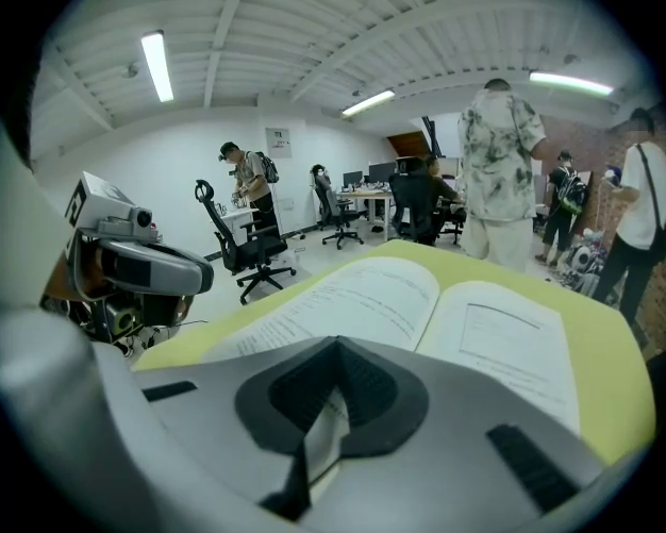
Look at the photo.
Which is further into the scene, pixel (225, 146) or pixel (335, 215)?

It would be pixel (335, 215).

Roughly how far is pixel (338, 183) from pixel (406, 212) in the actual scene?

That's roughly 2.74 metres.

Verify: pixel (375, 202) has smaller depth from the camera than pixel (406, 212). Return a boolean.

false

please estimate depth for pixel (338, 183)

I'd estimate 3.75 metres.

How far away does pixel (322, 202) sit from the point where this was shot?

2.36 metres.

